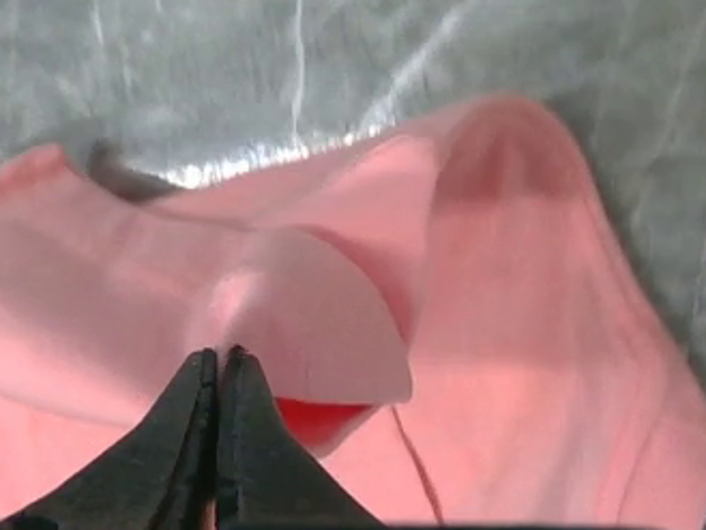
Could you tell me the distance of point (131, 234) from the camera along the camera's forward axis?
275mm

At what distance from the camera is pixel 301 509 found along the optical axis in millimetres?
80

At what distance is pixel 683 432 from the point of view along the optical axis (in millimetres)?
235

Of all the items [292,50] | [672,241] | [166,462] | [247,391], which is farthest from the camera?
[292,50]

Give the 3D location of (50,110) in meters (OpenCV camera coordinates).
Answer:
(-0.109, -0.056, 0.293)

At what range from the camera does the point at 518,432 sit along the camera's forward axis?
9.89 inches

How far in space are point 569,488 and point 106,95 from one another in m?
0.194

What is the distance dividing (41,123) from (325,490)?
0.247 metres

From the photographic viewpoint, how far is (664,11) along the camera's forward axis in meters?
0.227

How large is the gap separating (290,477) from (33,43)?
0.824 ft

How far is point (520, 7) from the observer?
9.39 inches

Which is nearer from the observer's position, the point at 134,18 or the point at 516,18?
the point at 516,18

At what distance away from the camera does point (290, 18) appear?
260 millimetres

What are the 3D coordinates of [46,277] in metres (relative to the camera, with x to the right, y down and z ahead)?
(-0.101, 0.004, 0.268)

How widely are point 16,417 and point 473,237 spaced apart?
0.186 meters

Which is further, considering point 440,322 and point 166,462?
point 440,322

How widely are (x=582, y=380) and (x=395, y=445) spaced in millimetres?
59

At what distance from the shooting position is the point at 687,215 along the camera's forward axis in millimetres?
232

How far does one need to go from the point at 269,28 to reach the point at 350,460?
0.138 m

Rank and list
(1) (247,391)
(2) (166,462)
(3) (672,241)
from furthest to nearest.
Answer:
1. (3) (672,241)
2. (1) (247,391)
3. (2) (166,462)

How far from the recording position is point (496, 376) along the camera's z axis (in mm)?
250

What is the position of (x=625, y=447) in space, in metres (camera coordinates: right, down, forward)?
(0.074, 0.050, 0.240)
